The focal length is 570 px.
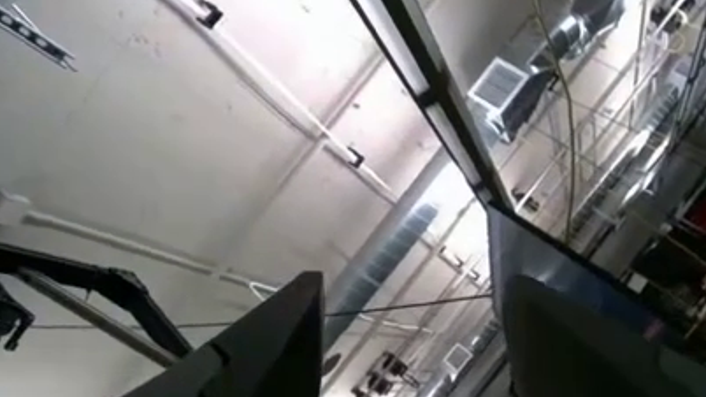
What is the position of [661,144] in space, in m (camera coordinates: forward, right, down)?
(5.649, 3.073, -0.534)

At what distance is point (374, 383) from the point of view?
530.3cm

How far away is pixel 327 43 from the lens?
10.227 ft

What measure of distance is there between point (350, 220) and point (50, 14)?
2530 mm

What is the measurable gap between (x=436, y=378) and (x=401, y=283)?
1.218 m

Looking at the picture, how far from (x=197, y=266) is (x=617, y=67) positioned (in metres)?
4.236

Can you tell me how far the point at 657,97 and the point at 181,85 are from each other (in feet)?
15.792

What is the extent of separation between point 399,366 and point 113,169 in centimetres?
354.4

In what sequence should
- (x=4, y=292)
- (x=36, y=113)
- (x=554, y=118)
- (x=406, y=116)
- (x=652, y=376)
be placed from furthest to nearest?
1. (x=554, y=118)
2. (x=406, y=116)
3. (x=4, y=292)
4. (x=36, y=113)
5. (x=652, y=376)

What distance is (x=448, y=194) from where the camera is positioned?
14.855 feet

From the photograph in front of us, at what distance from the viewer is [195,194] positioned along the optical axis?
3.086 metres

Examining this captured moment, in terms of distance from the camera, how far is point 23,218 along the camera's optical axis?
2464 millimetres

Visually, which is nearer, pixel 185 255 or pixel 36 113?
pixel 36 113

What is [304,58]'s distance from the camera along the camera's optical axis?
3.073 meters

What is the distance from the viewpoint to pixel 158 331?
1.095 meters

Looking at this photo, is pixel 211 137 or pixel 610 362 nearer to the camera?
pixel 610 362

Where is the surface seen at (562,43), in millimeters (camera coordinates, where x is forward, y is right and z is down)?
(4674, 1722, -1275)

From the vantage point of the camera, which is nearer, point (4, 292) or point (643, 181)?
point (4, 292)

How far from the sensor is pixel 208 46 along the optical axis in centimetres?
263.7

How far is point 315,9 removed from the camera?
2.934 meters

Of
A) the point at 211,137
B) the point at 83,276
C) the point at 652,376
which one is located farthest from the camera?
the point at 211,137

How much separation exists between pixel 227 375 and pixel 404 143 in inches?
162.67

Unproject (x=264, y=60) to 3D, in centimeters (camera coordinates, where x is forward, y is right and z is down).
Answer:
(289.6, -44.5, -69.2)
